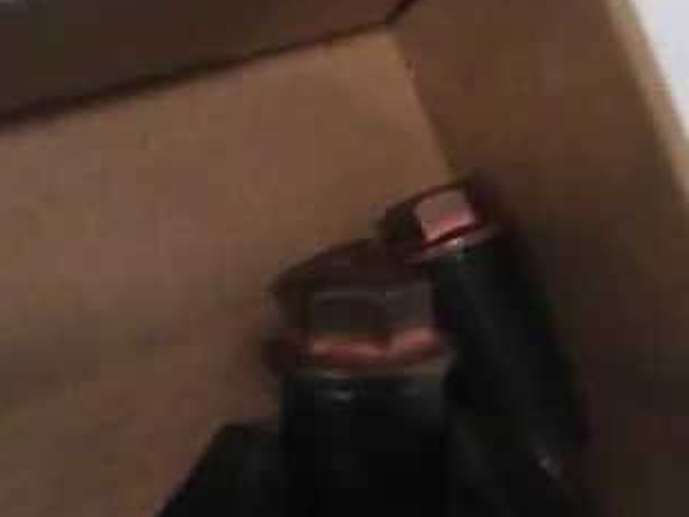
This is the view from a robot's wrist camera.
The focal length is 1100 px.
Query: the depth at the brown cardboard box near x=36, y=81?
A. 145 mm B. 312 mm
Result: A.
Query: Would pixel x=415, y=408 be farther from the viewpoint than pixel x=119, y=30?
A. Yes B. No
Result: B.
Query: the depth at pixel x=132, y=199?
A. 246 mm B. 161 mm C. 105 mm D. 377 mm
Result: B.
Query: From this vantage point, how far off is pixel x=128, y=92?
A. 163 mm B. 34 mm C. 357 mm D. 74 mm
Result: A.
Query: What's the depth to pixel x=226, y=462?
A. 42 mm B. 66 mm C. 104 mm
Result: C.
